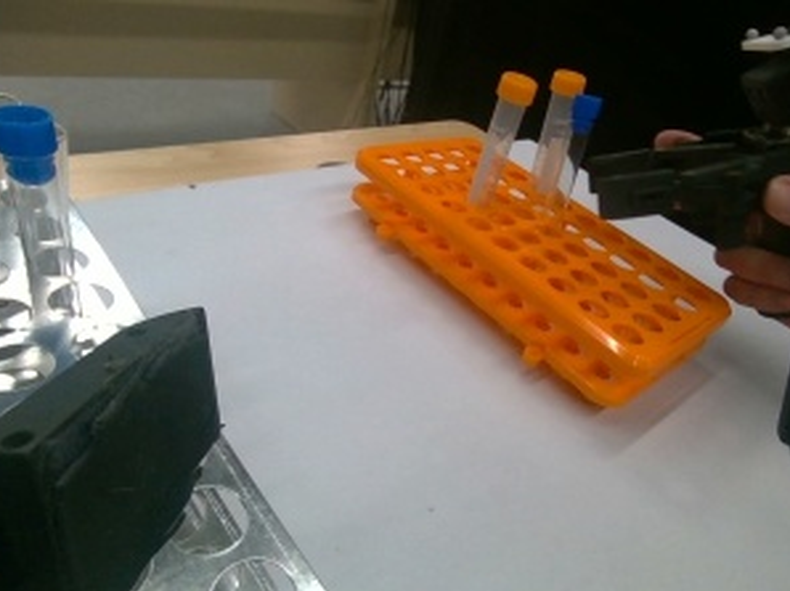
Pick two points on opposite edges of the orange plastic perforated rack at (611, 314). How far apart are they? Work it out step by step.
Physical size: about 24.0 cm
Edge pixels: (358, 158), (677, 362)
Size in pixels = sqrt((677 - 358)^2 + (362 - 158)^2) = 379 px
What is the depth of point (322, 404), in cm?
27.5
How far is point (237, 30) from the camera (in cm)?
151.0
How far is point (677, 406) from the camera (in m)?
0.341
